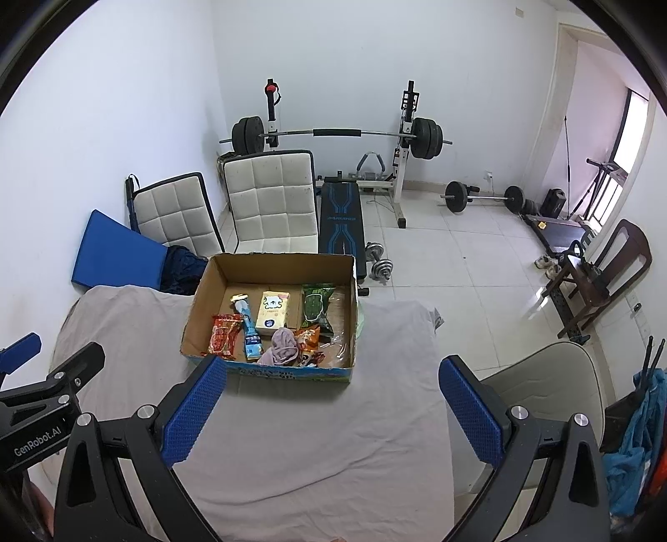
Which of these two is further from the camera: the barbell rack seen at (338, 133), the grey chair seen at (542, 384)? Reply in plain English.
Of the two, the barbell rack seen at (338, 133) and the grey chair seen at (542, 384), the farther is the barbell rack.
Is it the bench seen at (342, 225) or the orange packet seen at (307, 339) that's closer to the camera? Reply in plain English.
Between the bench seen at (342, 225) and the orange packet seen at (307, 339), the one closer to the camera is the orange packet.
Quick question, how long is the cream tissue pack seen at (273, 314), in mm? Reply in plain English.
The span of the cream tissue pack seen at (273, 314) along its longest direction is 100 mm.
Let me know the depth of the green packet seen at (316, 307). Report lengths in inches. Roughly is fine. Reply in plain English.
The depth of the green packet seen at (316, 307) is 21 in.
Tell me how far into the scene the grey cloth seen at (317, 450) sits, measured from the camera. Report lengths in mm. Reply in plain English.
From the viewpoint of this photo, the grey cloth seen at (317, 450) is 405 mm away.
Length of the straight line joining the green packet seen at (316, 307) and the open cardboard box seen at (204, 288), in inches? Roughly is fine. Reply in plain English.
As the crow flies, the green packet seen at (316, 307) to the open cardboard box seen at (204, 288) is 10 in.
